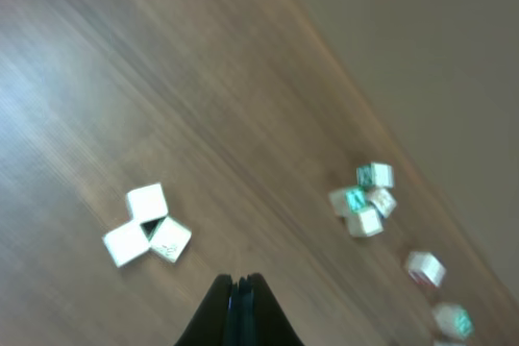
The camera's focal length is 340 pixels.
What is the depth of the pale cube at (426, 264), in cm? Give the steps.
Actual size ≈ 4.4 cm
Opposite edges: (418, 282), (432, 254)
Size in pixels = √((432 - 418)² + (282 - 254)²) = 31 px
Distance from the camera = focal length · actual size / size in pixels = 340 · 4.4 / 31 = 48.3 cm
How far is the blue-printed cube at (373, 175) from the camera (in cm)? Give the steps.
Actual size ≈ 4.5 cm
Opposite edges: (357, 175), (392, 175)
Size in pixels = 392 - 357 = 35 px
Distance from the camera = focal length · actual size / size in pixels = 340 · 4.5 / 35 = 43.7 cm
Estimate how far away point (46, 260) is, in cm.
29.7
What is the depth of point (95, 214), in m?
0.320
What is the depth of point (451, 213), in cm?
53.1
